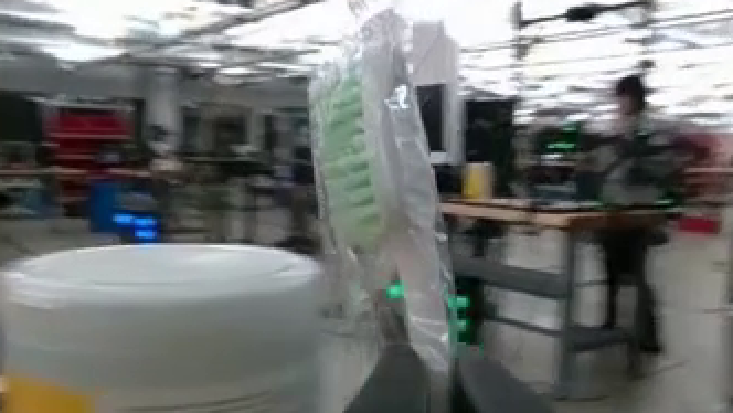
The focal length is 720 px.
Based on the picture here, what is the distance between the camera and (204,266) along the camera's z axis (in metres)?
0.239

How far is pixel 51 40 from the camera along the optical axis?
5468 mm

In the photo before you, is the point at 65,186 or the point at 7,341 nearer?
the point at 7,341

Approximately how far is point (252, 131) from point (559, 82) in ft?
7.964

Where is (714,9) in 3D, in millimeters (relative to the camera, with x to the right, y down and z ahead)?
(2314, -1299, 4812)

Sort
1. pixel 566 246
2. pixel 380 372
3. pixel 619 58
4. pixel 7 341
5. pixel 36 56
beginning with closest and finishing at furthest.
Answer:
pixel 380 372
pixel 7 341
pixel 566 246
pixel 619 58
pixel 36 56

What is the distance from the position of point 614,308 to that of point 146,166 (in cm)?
382.6

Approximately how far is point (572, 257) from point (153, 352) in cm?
299.0

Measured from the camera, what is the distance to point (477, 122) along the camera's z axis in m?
4.260

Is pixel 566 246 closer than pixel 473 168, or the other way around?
pixel 566 246

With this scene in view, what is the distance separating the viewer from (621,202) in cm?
335.4

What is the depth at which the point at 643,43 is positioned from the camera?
192.67 inches

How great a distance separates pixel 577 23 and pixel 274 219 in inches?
107.64

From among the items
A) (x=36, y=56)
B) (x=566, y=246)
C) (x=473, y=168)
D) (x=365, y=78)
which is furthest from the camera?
(x=36, y=56)

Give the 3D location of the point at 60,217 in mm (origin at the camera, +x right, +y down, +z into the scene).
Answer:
(-2366, 92, 5570)

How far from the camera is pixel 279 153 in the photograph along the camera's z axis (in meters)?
5.887

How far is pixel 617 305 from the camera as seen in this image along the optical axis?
348.5 centimetres

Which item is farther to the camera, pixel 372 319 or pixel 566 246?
pixel 566 246

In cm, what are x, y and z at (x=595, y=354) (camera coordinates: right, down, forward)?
(121.1, 78.4, 372.4)

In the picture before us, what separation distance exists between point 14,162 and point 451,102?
3.381 meters

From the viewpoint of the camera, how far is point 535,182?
367.8cm

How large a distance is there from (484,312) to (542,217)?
0.724 metres

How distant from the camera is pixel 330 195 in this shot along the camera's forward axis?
120mm
